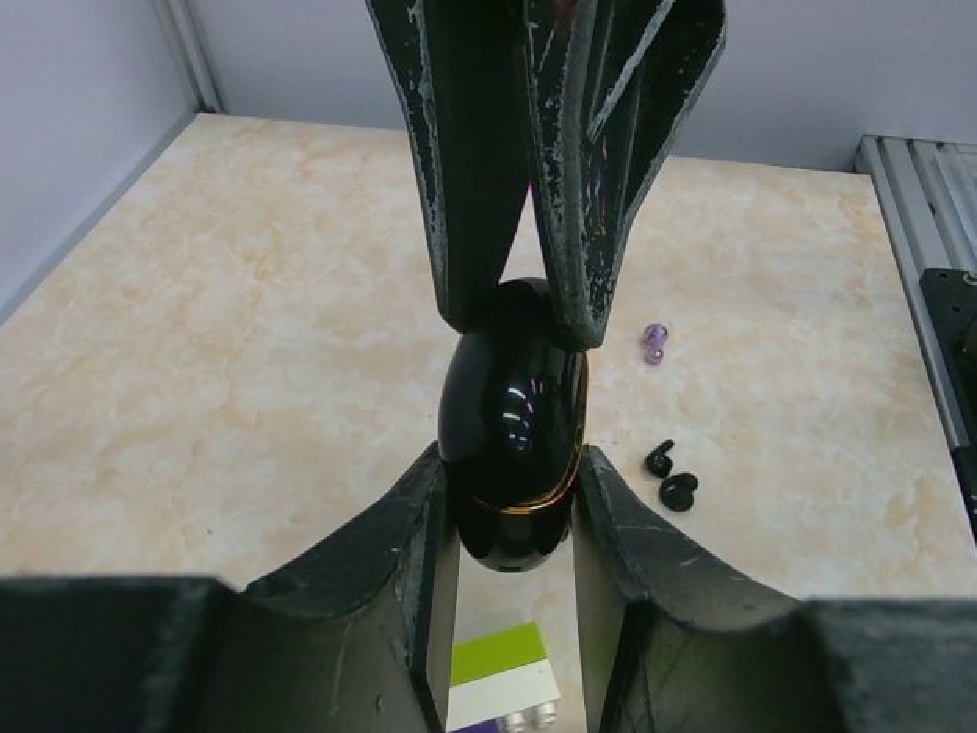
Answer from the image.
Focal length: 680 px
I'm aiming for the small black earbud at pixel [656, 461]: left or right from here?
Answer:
Right.
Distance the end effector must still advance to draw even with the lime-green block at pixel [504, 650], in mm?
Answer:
30 millimeters.
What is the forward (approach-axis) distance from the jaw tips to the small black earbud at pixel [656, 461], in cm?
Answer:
15.9 centimeters.
